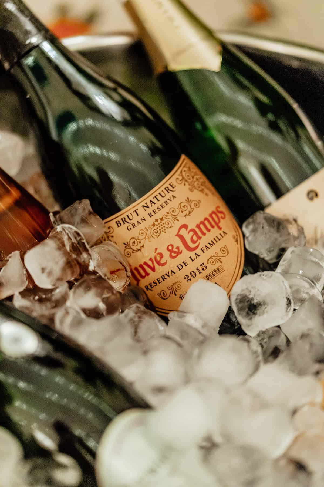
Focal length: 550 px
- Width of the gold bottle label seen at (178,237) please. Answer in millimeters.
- 96 mm
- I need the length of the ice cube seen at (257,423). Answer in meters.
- 0.03 m
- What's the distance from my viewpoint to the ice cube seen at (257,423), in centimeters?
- 22 cm
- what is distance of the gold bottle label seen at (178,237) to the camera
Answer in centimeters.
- 34 cm
